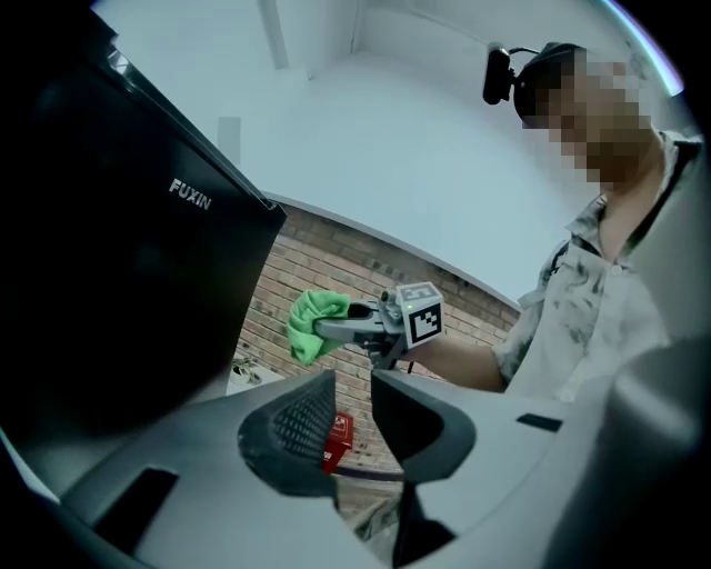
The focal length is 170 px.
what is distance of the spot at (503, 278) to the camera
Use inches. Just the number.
28
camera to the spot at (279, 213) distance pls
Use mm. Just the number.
285
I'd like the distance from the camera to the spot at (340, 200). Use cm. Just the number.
65
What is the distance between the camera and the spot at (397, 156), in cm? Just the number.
67
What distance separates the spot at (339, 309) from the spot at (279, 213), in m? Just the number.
0.21
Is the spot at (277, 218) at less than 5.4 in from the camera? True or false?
false
